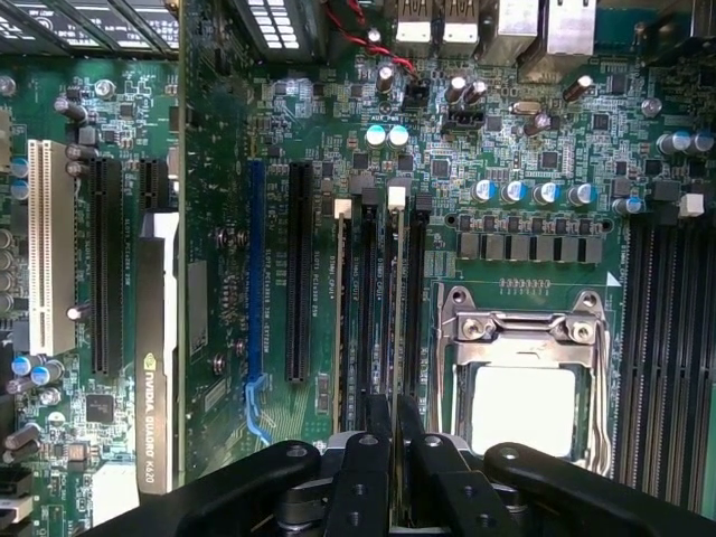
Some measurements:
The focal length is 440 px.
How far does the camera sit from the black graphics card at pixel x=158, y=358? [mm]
120 mm
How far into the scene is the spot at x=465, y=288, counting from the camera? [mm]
186 mm
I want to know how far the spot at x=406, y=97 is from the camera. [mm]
173 mm
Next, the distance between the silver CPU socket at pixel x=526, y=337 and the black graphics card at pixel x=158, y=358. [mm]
141 mm
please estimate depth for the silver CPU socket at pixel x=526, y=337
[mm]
184 mm
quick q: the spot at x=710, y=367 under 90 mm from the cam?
nope
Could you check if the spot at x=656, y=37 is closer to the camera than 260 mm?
yep
